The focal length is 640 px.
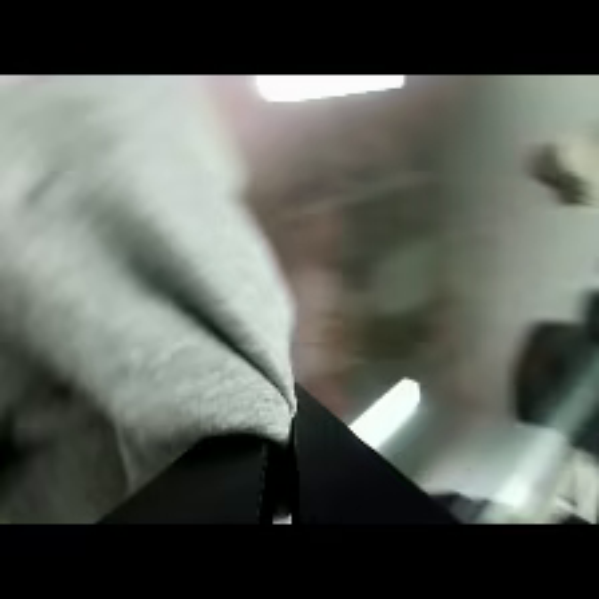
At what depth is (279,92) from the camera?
37.2 centimetres

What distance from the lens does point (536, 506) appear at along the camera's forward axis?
781 mm

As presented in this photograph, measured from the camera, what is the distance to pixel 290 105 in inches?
14.96

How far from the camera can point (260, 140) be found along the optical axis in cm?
36.4

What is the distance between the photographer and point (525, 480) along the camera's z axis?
2.477 ft

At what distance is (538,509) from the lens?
787 millimetres

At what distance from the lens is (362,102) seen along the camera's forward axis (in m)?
0.43
